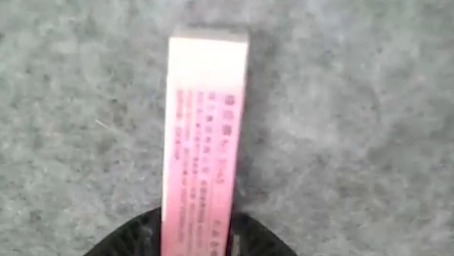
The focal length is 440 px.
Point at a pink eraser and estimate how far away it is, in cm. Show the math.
Pixel: (204, 133)
Endpoints: (164, 152), (236, 158)
Size in the image = sqrt((236 - 164)^2 + (158 - 152)^2) = 72 px
True size: about 1.7 cm
Depth = focal length * true size / size in the image = 440 * 1.7 / 72 = 10.4 cm
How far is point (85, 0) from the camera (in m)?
0.099
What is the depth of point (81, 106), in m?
0.110
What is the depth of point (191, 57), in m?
0.089
